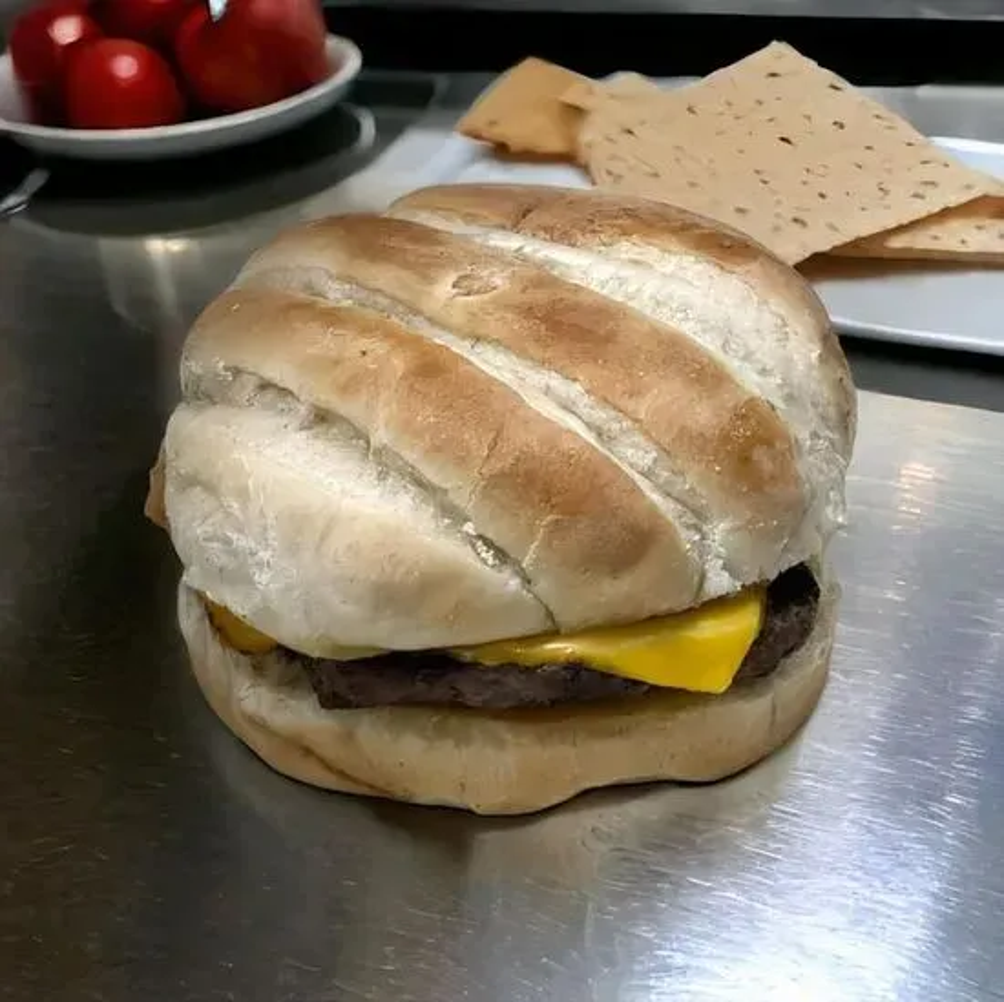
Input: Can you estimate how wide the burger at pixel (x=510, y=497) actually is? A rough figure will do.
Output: 11 cm
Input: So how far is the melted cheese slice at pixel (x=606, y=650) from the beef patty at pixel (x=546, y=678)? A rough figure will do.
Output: 1 cm
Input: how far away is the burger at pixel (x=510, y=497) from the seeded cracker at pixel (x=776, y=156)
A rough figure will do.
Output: 23 cm
